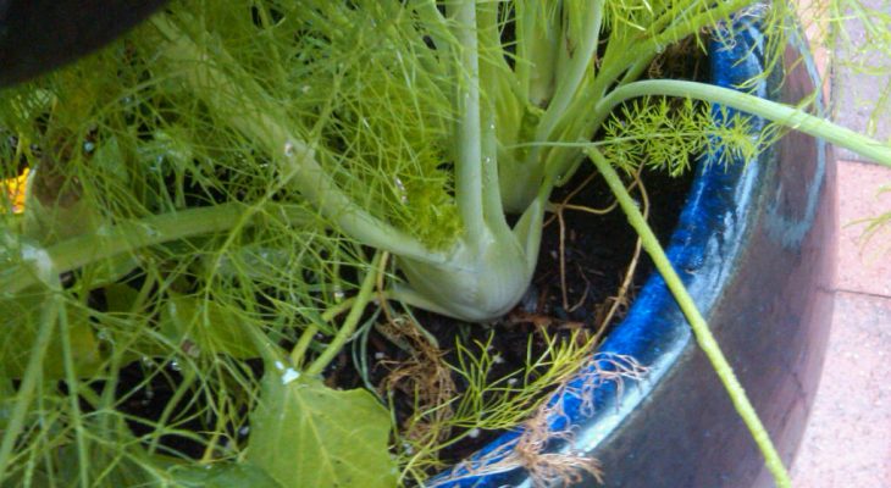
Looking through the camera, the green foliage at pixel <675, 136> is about 854 mm away.
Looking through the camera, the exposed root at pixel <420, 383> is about 902 mm away.
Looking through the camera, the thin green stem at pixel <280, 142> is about 757 mm away.
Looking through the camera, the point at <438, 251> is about 853 mm away.
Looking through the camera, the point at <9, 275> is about 780 mm away.
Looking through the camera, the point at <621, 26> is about 899 mm away.
